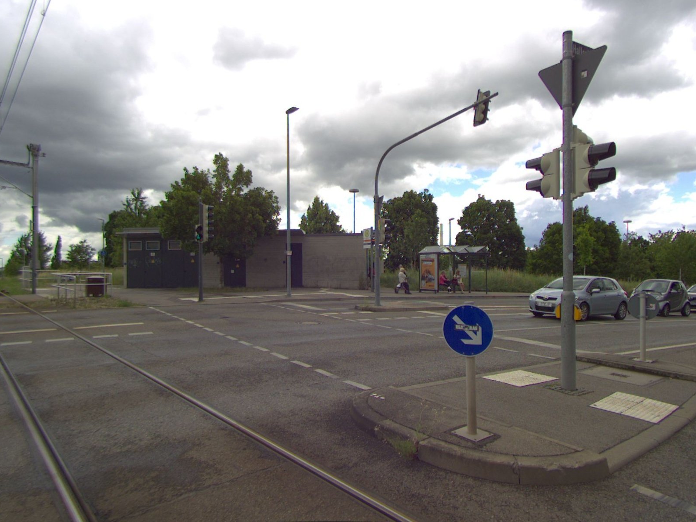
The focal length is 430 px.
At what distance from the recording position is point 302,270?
27513 millimetres

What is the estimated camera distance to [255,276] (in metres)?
27.7

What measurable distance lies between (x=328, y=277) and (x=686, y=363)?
68.8 feet

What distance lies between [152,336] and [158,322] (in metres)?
2.44

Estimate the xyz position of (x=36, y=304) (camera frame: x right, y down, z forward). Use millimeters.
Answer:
(-12257, 1651, 16371)

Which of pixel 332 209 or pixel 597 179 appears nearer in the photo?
pixel 597 179

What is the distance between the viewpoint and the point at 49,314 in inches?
535

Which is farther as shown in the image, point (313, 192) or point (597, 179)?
point (313, 192)

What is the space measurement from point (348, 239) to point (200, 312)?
1468 centimetres

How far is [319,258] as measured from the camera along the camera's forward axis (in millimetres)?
27440

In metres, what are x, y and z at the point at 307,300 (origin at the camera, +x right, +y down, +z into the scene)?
(-1.75, 1.64, 18.48)

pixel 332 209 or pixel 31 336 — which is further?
pixel 332 209

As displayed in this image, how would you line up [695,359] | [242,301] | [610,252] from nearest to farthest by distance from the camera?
1. [695,359]
2. [242,301]
3. [610,252]

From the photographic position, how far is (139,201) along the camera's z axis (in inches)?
1466

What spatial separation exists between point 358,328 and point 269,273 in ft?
57.5

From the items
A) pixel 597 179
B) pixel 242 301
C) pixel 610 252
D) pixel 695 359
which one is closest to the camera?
pixel 597 179

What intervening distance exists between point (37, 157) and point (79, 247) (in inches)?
1186

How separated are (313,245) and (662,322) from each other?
18.4 meters

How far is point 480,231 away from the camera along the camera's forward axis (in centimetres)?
4362

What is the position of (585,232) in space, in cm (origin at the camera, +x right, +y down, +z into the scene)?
(2130, -244, 3935)

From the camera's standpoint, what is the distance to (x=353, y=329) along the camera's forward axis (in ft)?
35.6

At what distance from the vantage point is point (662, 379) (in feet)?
20.8

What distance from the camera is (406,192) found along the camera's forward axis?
44188 millimetres
